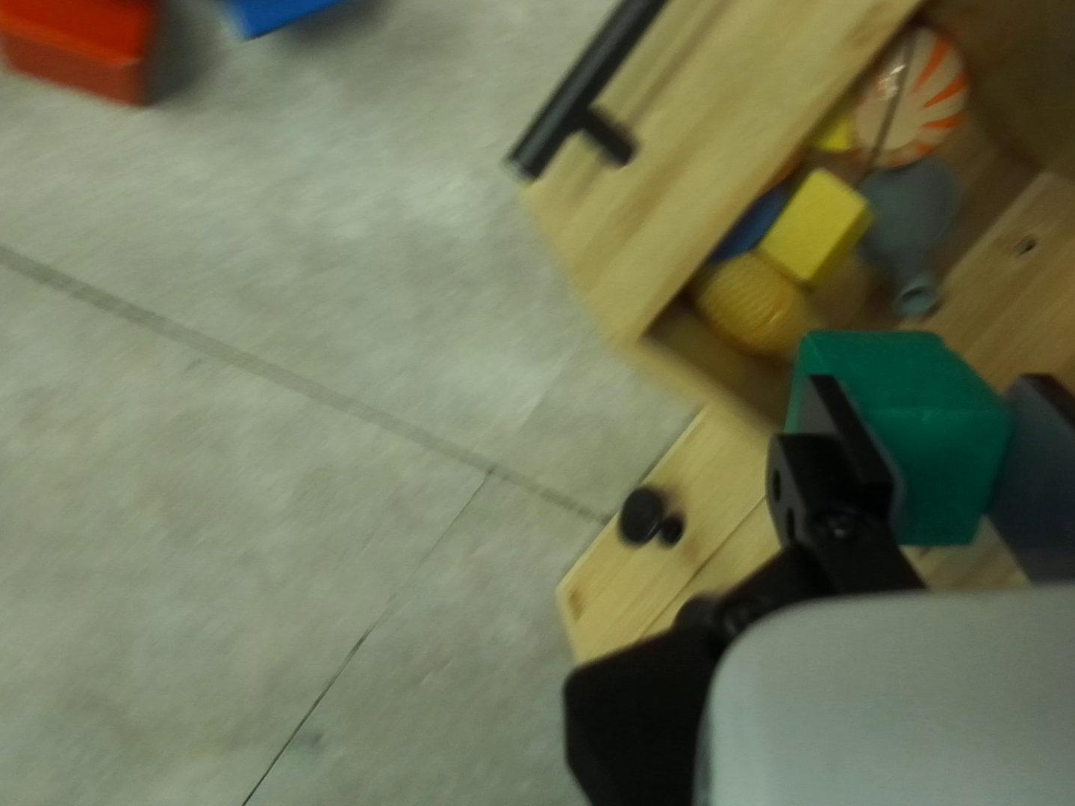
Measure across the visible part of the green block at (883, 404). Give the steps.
Physical size ~ 5.2 cm
Edge pixels: (812, 333), (986, 507)
Size in pixels = sqrt((986 - 812)**2 + (507 - 333)**2) = 246 px
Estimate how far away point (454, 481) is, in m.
0.401
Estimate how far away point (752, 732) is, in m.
0.070
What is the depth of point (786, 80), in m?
0.207
